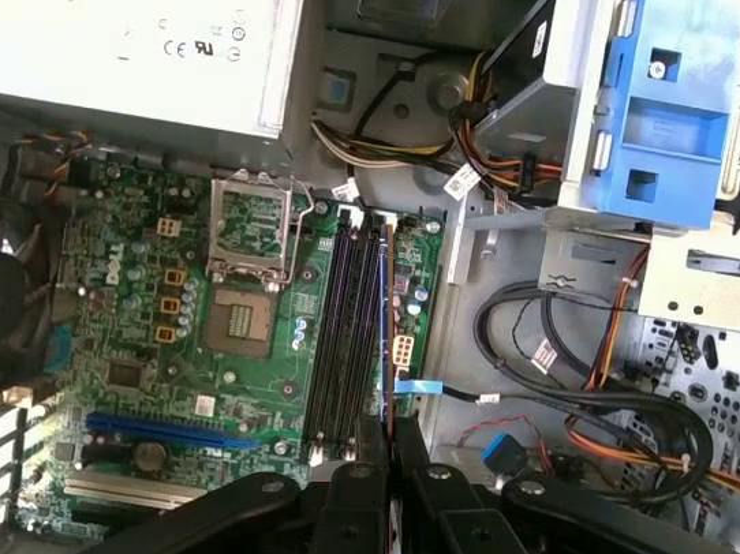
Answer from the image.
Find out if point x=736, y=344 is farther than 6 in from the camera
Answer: Yes
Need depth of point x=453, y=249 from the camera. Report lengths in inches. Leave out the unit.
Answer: 13.9
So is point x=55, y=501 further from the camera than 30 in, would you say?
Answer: No
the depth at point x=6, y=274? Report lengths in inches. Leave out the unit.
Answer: 9.5
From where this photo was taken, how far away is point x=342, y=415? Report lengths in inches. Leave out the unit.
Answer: 13.7
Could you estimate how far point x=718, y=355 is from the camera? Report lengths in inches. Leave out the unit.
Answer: 11.9
